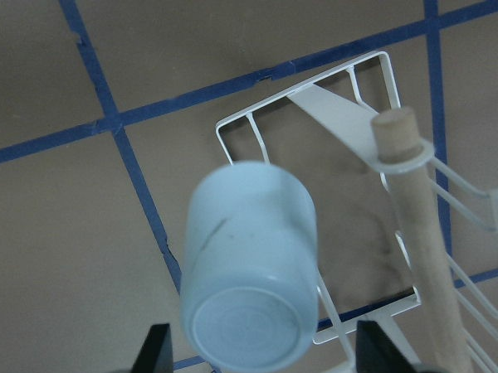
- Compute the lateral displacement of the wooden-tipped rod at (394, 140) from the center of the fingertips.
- right 3.9 centimeters
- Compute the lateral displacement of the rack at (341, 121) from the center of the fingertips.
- right 3.8 centimeters
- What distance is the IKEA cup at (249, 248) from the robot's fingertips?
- 3.7 centimeters
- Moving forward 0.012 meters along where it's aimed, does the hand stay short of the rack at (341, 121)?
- yes
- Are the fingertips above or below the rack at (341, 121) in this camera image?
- below
